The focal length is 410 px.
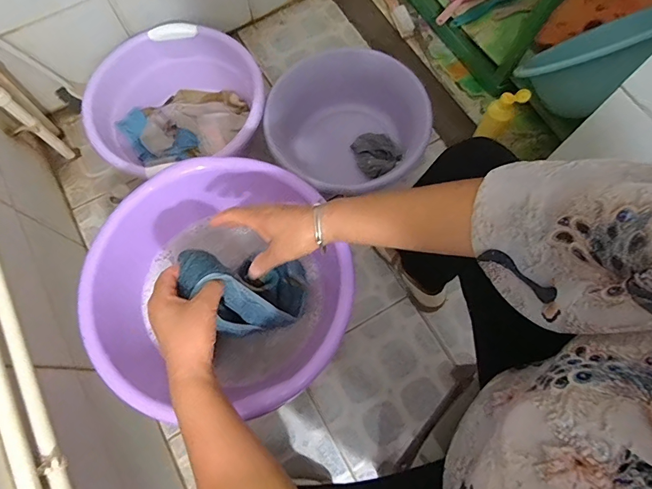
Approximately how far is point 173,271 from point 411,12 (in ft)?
3.386

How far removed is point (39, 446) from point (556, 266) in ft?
1.919

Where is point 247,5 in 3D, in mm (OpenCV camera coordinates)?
(-208, -638, 1098)

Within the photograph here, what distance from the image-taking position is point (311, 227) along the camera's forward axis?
1.479ft

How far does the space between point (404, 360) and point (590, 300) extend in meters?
0.627

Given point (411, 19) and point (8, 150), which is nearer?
point (8, 150)

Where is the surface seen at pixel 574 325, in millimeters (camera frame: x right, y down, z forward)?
(194, 63, 321)

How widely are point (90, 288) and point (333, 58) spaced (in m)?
0.714

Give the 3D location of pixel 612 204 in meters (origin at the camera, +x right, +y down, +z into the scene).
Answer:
(0.210, -0.029, 0.301)

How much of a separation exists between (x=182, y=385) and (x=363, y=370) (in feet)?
1.837

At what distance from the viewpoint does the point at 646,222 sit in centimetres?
27.5

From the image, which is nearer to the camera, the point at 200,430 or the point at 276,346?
the point at 200,430

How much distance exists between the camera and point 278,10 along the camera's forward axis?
1156mm

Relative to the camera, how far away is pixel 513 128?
3.255 feet

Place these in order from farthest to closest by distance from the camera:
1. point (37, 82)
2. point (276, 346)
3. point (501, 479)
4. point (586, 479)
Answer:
point (37, 82), point (276, 346), point (501, 479), point (586, 479)

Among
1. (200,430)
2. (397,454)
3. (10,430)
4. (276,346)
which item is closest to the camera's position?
(200,430)

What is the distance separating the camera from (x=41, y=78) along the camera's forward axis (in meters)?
0.979

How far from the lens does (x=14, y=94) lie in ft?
2.882

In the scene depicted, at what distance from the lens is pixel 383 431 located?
826mm

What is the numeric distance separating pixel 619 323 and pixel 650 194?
0.305 ft

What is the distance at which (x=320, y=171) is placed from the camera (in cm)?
111.2

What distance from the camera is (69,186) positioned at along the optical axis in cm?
101.4

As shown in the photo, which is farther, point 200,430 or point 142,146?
point 142,146
